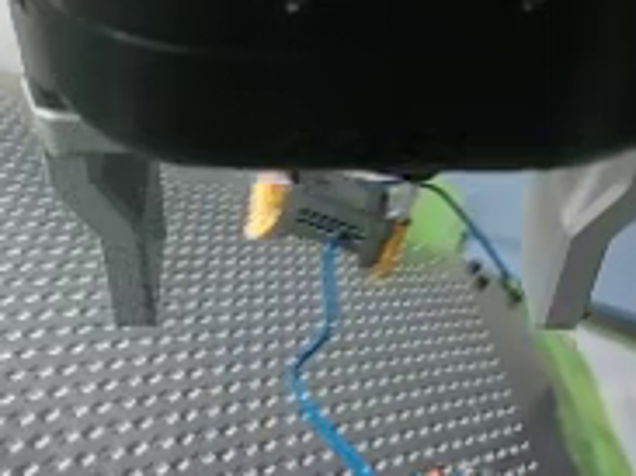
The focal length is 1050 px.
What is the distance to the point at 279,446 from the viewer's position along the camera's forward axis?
1.642ft

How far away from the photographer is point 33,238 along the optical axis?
57.8cm

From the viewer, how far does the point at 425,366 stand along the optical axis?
0.655 m

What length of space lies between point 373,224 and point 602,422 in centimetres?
33.7

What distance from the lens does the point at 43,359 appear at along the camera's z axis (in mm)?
476

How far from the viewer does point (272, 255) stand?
0.708m

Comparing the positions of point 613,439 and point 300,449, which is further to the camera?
point 613,439

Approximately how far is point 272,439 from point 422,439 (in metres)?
0.102

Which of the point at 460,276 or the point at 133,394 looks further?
the point at 460,276

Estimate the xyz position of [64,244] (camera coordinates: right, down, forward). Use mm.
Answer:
(-142, 4, 586)

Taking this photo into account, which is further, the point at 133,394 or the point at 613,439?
the point at 613,439

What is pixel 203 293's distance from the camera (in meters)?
0.609

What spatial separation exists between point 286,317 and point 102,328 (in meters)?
0.137

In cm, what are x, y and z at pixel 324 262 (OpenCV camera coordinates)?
(0.5, 1.7, 73.0)

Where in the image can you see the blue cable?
(314, 411)

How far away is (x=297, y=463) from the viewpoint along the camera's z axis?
1.615 feet

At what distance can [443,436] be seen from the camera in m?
0.584

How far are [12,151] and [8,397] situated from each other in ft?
0.887
